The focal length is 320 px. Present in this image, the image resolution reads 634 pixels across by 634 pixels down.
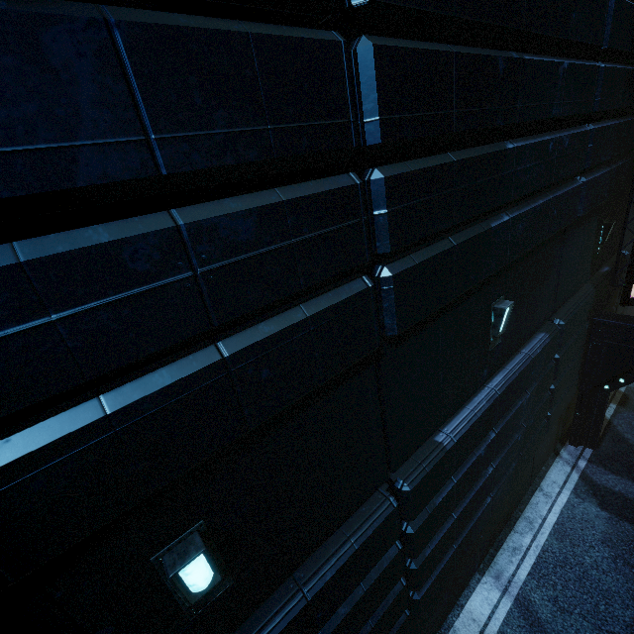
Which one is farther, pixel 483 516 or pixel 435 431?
pixel 483 516

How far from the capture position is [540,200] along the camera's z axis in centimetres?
515

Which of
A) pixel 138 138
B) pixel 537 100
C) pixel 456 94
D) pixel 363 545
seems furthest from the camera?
pixel 537 100

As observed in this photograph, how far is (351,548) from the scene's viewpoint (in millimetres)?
3895

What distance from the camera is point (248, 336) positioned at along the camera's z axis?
7.79 feet

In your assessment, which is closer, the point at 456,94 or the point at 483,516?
the point at 456,94

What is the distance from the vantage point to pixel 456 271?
3.94 meters

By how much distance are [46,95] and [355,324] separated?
2475 millimetres

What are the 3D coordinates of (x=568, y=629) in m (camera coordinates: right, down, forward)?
(5.59, 6.96, 7.06)

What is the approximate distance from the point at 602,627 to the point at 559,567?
1197 millimetres

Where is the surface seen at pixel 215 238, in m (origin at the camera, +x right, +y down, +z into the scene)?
(-0.65, -0.50, 2.02)

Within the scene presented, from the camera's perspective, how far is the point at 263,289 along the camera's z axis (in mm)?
2312

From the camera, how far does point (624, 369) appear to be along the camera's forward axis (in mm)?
9062

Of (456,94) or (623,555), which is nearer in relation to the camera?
(456,94)

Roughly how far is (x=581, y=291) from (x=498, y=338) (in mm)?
4980

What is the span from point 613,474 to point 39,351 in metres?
14.4

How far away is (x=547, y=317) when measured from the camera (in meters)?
7.31

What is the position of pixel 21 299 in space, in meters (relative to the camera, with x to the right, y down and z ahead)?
(-1.41, -0.08, 1.51)

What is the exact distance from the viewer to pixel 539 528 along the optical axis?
8.95 metres

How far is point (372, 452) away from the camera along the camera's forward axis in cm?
405

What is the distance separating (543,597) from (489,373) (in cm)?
634

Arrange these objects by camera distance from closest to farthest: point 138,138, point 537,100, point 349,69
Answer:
1. point 138,138
2. point 349,69
3. point 537,100

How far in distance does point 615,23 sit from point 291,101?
7170 mm
